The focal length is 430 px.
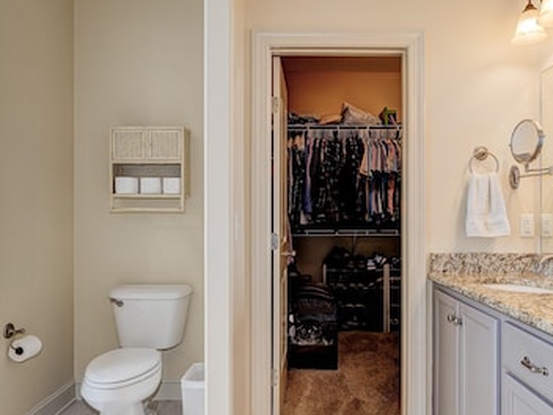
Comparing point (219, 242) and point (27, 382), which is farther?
point (27, 382)

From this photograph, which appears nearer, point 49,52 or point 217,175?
point 217,175

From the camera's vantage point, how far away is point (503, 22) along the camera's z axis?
87.1 inches

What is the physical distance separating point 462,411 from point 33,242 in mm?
2295

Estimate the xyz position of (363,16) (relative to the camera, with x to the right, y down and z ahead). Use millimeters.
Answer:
(463, -999, 2239)

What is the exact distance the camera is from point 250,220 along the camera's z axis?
2201 millimetres

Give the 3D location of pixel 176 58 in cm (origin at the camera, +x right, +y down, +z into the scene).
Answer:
(-63, -94, 278)

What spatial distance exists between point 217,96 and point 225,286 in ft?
2.55

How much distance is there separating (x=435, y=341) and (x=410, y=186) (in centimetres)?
80

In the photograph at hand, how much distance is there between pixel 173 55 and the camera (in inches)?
110

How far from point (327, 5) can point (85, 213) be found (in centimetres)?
192

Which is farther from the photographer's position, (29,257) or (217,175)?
(29,257)

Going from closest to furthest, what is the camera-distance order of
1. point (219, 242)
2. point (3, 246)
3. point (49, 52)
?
point (219, 242) < point (3, 246) < point (49, 52)

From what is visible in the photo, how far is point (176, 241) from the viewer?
275 cm

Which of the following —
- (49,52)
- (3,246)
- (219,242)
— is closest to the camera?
(219,242)

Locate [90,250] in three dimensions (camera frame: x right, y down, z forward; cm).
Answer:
(-117, 28, 278)

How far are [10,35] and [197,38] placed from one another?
101cm

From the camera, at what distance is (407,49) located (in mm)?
2226

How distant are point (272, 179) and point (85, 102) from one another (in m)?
1.40

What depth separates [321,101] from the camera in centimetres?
436

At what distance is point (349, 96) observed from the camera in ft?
14.3

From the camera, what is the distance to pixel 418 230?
2.18 meters

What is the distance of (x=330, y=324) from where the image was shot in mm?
3215
